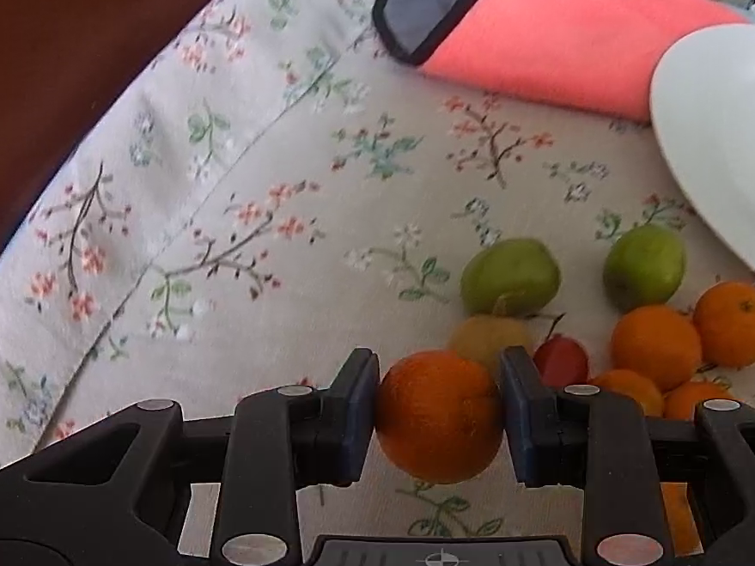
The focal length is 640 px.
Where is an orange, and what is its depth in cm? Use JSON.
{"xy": [441, 431], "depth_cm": 12.8}
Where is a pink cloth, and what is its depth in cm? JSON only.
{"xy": [545, 35], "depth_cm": 30.9}
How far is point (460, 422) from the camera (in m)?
0.129
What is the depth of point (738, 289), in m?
0.214
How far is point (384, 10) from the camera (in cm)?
36.7
